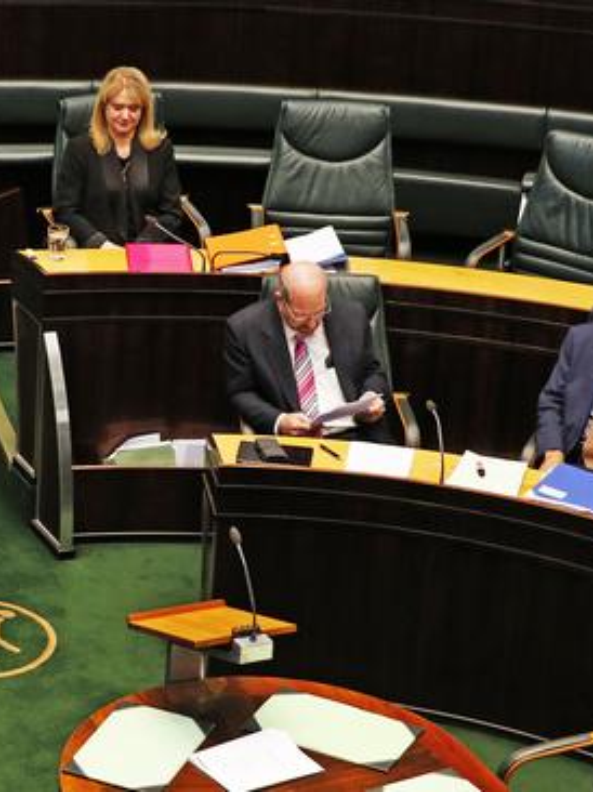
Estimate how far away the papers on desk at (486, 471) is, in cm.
1331.2
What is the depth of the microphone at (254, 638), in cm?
1127.3
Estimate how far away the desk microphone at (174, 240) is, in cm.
1739.1
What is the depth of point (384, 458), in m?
13.531
